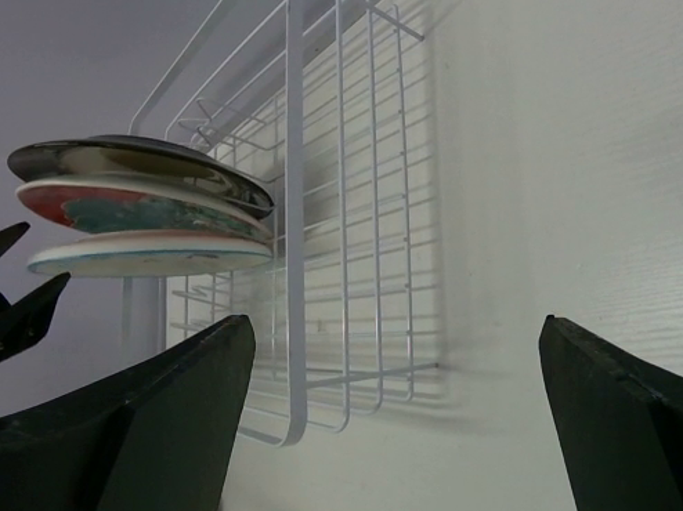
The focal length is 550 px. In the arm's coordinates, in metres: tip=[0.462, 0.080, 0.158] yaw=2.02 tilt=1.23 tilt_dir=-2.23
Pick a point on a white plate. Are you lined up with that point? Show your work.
White plate: pixel (126, 253)
Where the gripper would land if lowered vertically: (664, 329)
Offset right in the picture ≈ -0.305 m
Offset up in the picture ≈ 0.057 m
Picture right, in the arm's axes = (cos(yaw), sin(yaw)) = (cos(2.02), sin(2.02)) = (-0.434, 0.901)
Picture up, in the arm's axes = (-sin(yaw), cos(yaw)) = (-0.901, -0.434)
Move = offset right × picture right + offset up × picture up = -0.305 × (-0.434, 0.901) + 0.057 × (-0.901, -0.434) = (0.081, -0.300) m
New position = tip + move = (0.462, 0.080) + (0.081, -0.300) = (0.543, -0.220) m
Distance to move = √(0.081² + (-0.300)²) = 0.311 m
Lined up (within 0.02 m)? 0.311 ≥ 0.02, so no
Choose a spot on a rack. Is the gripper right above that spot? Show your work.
Rack: pixel (362, 326)
Where the gripper would land if lowered vertically: (664, 329)
Offset right in the picture ≈ -0.235 m
Offset up in the picture ≈ 0.005 m
Picture right, in the arm's axes = (cos(yaw), sin(yaw)) = (cos(2.02), sin(2.02)) = (-0.434, 0.901)
Picture up, in the arm's axes = (-sin(yaw), cos(yaw)) = (-0.901, -0.434)
Move = offset right × picture right + offset up × picture up = -0.235 × (-0.434, 0.901) + 0.005 × (-0.901, -0.434) = (0.097, -0.214) m
New position = tip + move = (0.462, 0.080) + (0.097, -0.214) = (0.559, -0.134) m
Distance to move = √(0.097² + (-0.214)²) = 0.235 m
Lined up (within 0.02 m)? 0.235 ≥ 0.02, so no
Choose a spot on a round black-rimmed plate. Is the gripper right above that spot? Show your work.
Round black-rimmed plate: pixel (111, 153)
Where the gripper would land if lowered vertically: (664, 329)
Offset right in the picture ≈ -0.318 m
Offset up in the picture ≈ 0.132 m
Picture right, in the arm's axes = (cos(yaw), sin(yaw)) = (cos(2.02), sin(2.02)) = (-0.434, 0.901)
Picture up, in the arm's axes = (-sin(yaw), cos(yaw)) = (-0.901, -0.434)
Move = offset right × picture right + offset up × picture up = -0.318 × (-0.434, 0.901) + 0.132 × (-0.901, -0.434) = (0.019, -0.344) m
New position = tip + move = (0.462, 0.080) + (0.019, -0.344) = (0.481, -0.264) m
Distance to move = √(0.019² + (-0.344)²) = 0.345 m
Lined up (within 0.02 m)? 0.345 ≥ 0.02, so no
